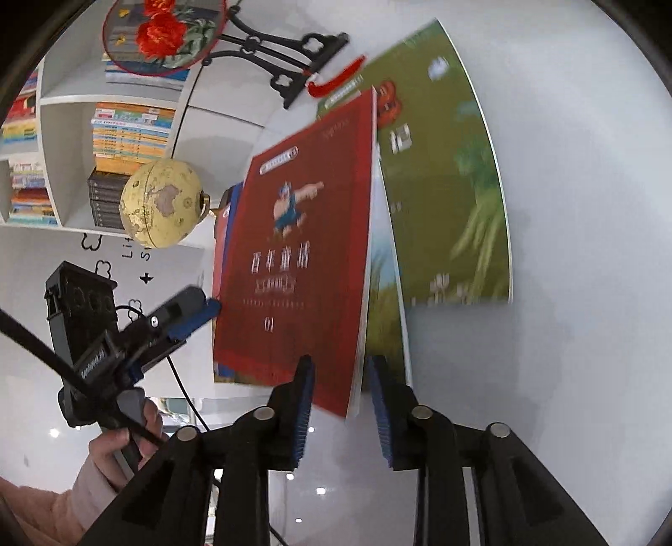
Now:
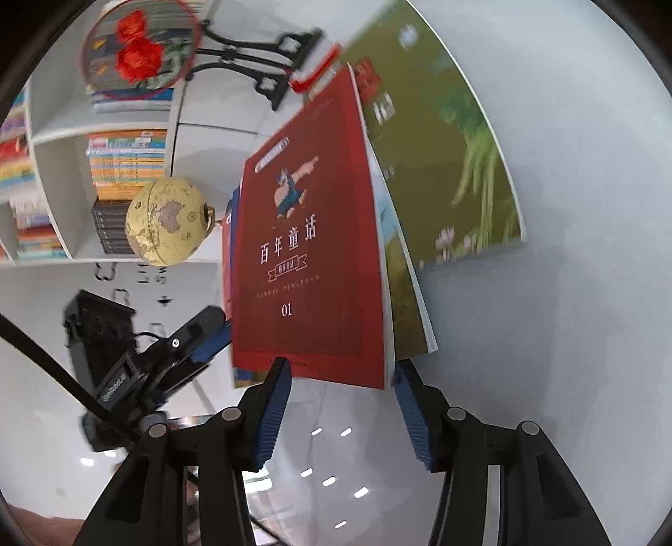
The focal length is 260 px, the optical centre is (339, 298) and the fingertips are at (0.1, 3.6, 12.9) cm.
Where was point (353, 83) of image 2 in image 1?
[373, 112]
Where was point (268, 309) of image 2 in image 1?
[251, 318]
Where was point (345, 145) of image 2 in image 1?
[351, 179]
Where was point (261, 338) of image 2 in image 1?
[242, 344]
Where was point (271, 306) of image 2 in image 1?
[255, 316]
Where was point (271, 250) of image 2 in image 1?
[263, 261]
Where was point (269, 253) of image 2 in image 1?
[260, 264]
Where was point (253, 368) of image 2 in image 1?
[233, 368]
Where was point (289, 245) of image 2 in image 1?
[280, 263]
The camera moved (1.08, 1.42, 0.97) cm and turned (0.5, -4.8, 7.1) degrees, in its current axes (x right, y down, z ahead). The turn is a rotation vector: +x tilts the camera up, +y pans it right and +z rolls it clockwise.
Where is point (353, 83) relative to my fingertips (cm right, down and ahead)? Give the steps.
In image 1: (373, 112)
Lens distortion: too large to triangulate
Estimated depth ≈ 14.2 cm
Right of the camera ≈ 1.1 cm
Down from the camera ≈ -15.7 cm
From the fingertips = (right, down, depth) − fingertips = (1.1, -15.7, 14.2) − (0.1, 3.6, 12.9) = (1.0, -19.3, 1.3) cm
Between the fingers? no
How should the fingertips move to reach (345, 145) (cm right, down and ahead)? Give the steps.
In image 1: (351, 179)
Lens distortion: too large to triangulate
Estimated depth ≈ 14.0 cm
Right of the camera ≈ 0.4 cm
Down from the camera ≈ -9.4 cm
From the fingertips = (right, down, depth) − fingertips = (0.4, -9.4, 14.0) − (0.1, 3.6, 12.9) = (0.3, -13.0, 1.1) cm
Between the fingers? no
